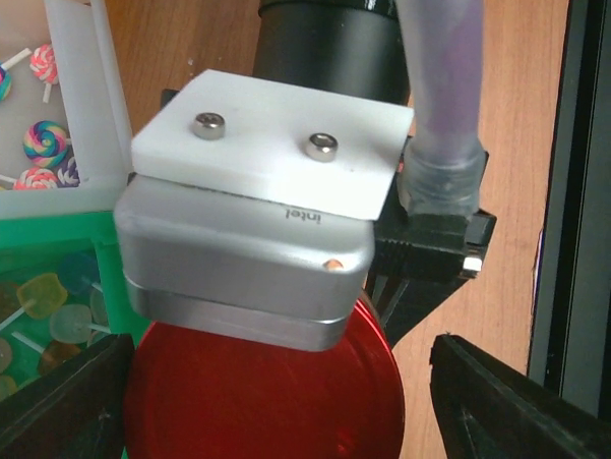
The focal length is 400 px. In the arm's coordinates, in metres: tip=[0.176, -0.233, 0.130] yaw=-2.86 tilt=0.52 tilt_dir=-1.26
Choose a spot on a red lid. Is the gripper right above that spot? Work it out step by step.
Red lid: pixel (209, 395)
Spot straight below the gripper: (284, 360)
Gap right in the picture ≈ -0.016 m
Gap up in the picture ≈ -0.005 m
Picture right, in the arm's axes = (cos(yaw), sin(yaw)) = (cos(-2.86), sin(-2.86)) = (-0.961, -0.278)
Picture up, in the arm's axes = (-sin(yaw), cos(yaw)) = (0.278, -0.961)
Move = gap right * picture right + gap up * picture up = -0.016 * (-0.961, -0.278) + (-0.005) * (0.278, -0.961) = (0.014, 0.009) m
Target = tip + move = (0.176, -0.233) + (0.014, 0.009) = (0.190, -0.224) m
Length of the move = sqrt(0.014^2 + 0.009^2) = 0.017 m
Lined up (within 0.02 m)? 0.017 < 0.02, so yes
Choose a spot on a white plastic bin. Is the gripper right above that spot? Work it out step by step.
White plastic bin: pixel (13, 10)
Spot straight below the gripper: (284, 360)
Gap right in the picture ≈ -0.136 m
Gap up in the picture ≈ 0.145 m
Picture right, in the arm's axes = (cos(yaw), sin(yaw)) = (cos(-2.86), sin(-2.86)) = (-0.961, -0.278)
Picture up, in the arm's axes = (-sin(yaw), cos(yaw)) = (0.278, -0.961)
Move = gap right * picture right + gap up * picture up = -0.136 * (-0.961, -0.278) + 0.145 * (0.278, -0.961) = (0.171, -0.102) m
Target = tip + move = (0.176, -0.233) + (0.171, -0.102) = (0.347, -0.335) m
Length of the move = sqrt(0.171^2 + (-0.102)^2) = 0.199 m
Lined up (within 0.02 m)? 0.199 >= 0.02, so no
